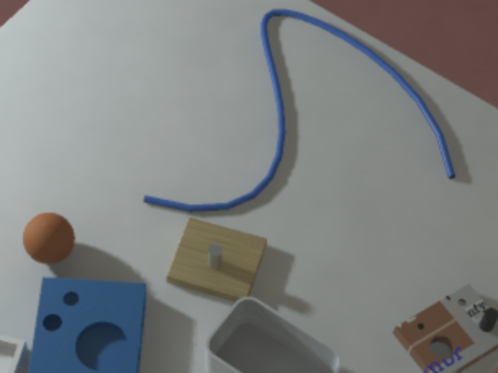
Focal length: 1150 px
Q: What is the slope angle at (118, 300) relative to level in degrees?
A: Approximately 0°
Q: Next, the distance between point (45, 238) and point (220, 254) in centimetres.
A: Approximately 13 centimetres
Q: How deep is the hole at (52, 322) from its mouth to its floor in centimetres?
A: Approximately 1 centimetre
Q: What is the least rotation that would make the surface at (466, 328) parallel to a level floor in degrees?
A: Approximately 0°
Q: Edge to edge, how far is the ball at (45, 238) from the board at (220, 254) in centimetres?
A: Approximately 7 centimetres
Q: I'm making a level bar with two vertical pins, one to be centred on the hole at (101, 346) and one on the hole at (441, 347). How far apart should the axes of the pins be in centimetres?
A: Approximately 24 centimetres
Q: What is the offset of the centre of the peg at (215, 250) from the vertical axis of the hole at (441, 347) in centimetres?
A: Approximately 18 centimetres
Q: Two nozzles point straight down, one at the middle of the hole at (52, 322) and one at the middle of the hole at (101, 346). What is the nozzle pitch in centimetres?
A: Approximately 4 centimetres
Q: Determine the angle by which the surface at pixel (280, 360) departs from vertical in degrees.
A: Approximately 90°
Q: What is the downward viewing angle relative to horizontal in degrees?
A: Approximately 58°
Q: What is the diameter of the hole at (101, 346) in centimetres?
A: Approximately 4 centimetres
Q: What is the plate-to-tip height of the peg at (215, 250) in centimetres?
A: Approximately 2 centimetres
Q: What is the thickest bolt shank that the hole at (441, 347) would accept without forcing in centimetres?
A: Approximately 2 centimetres
